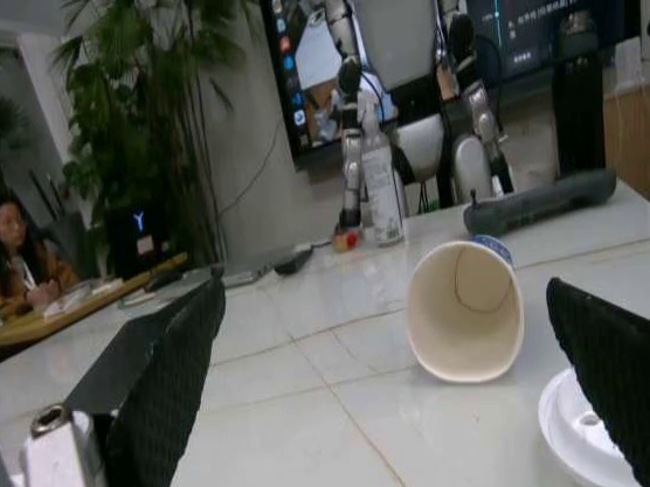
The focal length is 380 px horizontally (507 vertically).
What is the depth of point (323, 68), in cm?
244.6
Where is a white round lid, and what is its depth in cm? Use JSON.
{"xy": [590, 433], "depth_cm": 20.2}
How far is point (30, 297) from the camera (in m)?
2.00
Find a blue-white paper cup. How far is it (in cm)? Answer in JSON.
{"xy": [468, 308], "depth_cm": 30.4}
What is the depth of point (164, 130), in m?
2.78
